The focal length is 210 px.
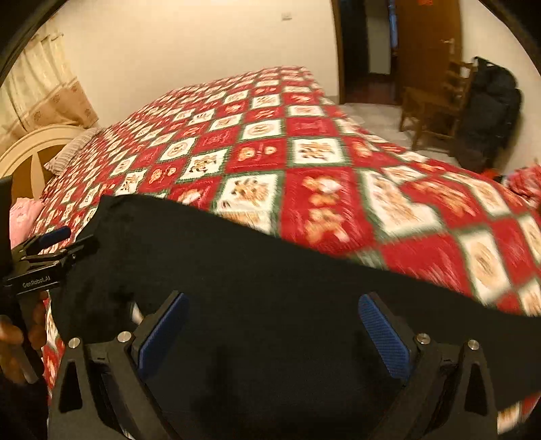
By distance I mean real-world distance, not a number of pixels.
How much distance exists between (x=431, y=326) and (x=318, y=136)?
0.35 m

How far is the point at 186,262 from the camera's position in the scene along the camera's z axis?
0.752 feet

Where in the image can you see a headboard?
[30,152]

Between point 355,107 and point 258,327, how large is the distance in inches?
92.79

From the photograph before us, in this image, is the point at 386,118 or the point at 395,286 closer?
the point at 395,286

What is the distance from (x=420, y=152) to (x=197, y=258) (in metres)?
1.63

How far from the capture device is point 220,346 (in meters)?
0.16

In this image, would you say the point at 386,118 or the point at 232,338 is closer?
the point at 232,338

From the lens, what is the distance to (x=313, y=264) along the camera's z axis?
200 mm

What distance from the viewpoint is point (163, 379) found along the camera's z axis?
0.478ft

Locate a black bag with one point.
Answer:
(490, 112)

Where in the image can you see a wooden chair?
(436,112)

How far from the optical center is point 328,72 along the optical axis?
1.57m

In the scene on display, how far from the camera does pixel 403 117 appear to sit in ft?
4.17

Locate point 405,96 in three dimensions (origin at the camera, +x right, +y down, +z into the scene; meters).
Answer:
(1.051, -1.073, 1.124)

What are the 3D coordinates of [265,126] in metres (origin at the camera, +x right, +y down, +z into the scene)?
(-0.015, -0.232, 0.412)

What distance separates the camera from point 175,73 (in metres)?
1.36

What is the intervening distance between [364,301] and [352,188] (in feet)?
0.64

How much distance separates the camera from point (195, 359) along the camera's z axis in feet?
0.52

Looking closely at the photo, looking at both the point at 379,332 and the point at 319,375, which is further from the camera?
the point at 319,375
